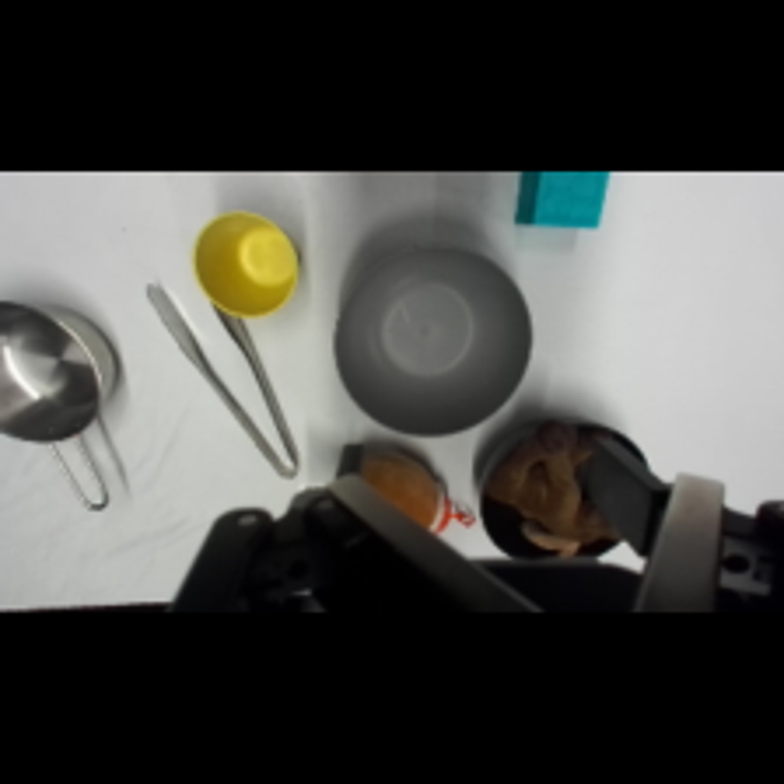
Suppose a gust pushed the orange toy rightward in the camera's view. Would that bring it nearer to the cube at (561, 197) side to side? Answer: yes
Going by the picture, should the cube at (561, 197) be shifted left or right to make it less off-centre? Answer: left
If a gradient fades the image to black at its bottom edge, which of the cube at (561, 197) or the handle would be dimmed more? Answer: the handle
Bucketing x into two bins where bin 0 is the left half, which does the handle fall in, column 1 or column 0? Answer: column 0
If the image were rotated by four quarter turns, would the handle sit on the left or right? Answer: left
